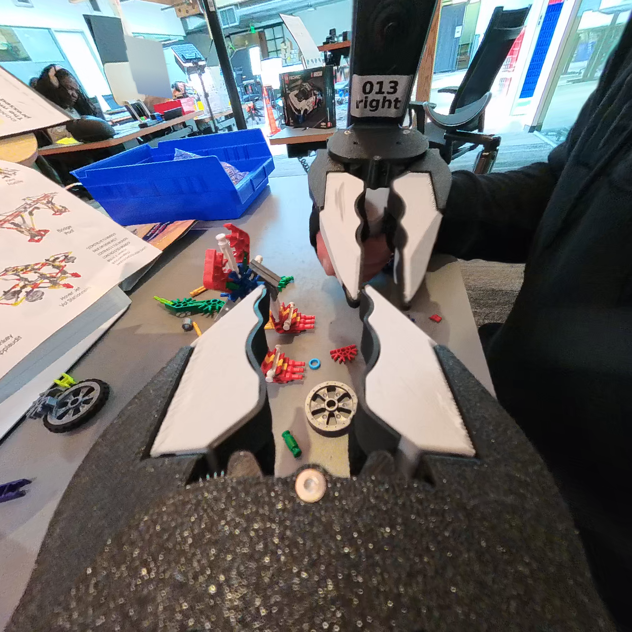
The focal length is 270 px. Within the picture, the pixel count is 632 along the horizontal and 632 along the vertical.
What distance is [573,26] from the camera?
2601 mm

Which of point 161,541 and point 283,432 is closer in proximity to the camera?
point 161,541

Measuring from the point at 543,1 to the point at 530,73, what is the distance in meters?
0.631

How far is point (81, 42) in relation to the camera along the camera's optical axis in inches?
183.80

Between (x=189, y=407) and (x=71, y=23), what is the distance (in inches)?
316.41

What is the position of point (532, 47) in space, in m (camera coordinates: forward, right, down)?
(3.242, 2.646, -3.286)

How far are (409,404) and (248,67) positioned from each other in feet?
21.213

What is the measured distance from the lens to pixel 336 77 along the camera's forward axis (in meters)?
2.470

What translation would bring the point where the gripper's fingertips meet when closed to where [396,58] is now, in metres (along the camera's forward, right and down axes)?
(0.011, 0.049, -0.142)

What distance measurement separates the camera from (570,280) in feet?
0.641

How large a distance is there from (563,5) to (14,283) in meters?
5.113

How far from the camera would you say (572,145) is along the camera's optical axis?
0.257 meters

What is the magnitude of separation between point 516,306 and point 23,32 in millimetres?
7592

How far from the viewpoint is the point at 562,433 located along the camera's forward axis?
0.195 metres

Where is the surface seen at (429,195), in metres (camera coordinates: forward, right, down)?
(0.163, 0.070, -0.074)

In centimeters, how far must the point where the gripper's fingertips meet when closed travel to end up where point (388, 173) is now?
10.7

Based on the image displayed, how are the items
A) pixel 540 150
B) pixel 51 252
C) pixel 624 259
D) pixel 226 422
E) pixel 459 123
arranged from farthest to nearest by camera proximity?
pixel 540 150 → pixel 459 123 → pixel 51 252 → pixel 624 259 → pixel 226 422

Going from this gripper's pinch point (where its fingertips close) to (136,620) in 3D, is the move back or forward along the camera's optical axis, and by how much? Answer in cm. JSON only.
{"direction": "back", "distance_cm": 11.5}

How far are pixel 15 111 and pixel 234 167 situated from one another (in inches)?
12.97

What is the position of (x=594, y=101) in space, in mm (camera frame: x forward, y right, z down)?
(216, 227, -174)

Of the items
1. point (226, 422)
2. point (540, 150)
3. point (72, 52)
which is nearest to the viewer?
point (226, 422)

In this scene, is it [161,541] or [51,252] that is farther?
[51,252]

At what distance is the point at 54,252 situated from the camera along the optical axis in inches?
7.20

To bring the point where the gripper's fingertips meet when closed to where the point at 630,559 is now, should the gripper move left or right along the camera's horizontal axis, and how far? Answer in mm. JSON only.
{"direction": "right", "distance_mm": 190}

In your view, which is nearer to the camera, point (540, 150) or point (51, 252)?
point (51, 252)

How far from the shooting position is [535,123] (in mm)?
3180

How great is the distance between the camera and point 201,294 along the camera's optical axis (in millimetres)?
318
